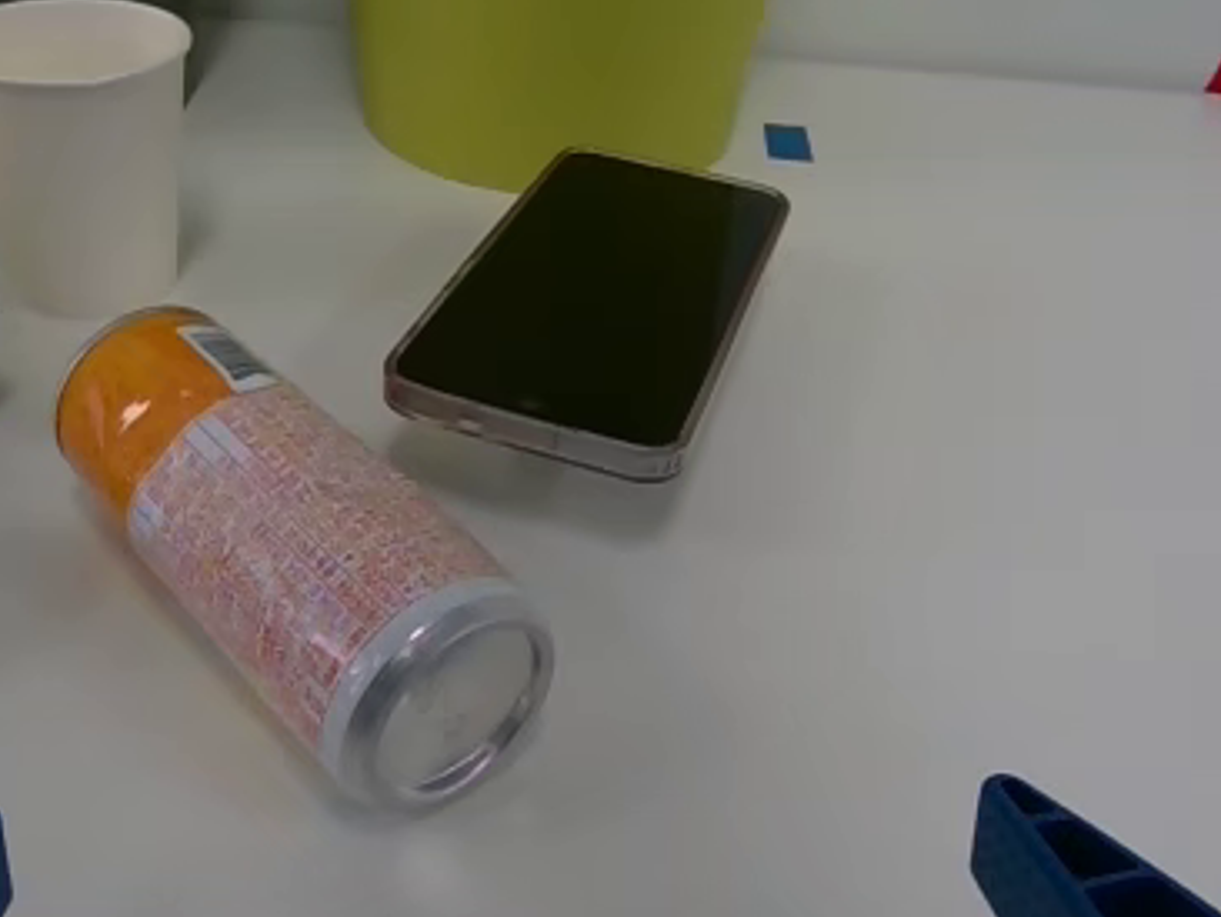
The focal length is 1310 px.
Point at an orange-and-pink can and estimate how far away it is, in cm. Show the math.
Position in the image: (298, 545)
Opposite edges: (203, 635), (390, 468)
Size in the image = √((390 − 203)² + (635 − 468)²) = 251 px
Physical size ≈ 5.3 cm
Distance from the camera = focal length × physical size ÷ size in the image = 1310 × 5.3 ÷ 251 = 27.7 cm
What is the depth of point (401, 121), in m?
0.515
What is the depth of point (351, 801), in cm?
27.0
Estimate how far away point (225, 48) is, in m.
0.613
